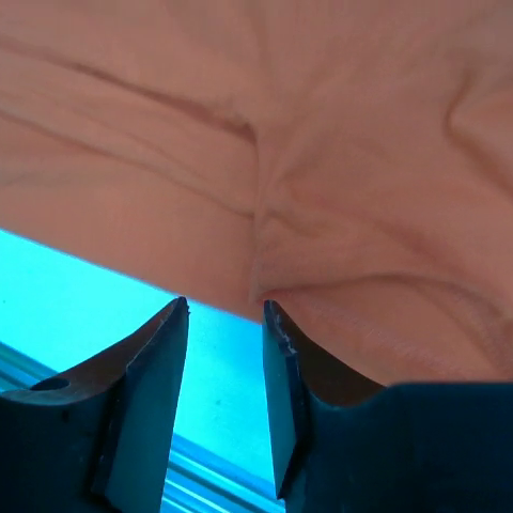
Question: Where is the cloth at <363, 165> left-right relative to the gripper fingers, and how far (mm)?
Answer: Right 62 millimeters.

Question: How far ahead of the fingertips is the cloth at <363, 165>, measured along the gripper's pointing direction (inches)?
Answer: 2.9 inches.

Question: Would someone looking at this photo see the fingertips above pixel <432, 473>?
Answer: Yes.

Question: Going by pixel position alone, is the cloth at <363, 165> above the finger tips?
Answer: Yes.

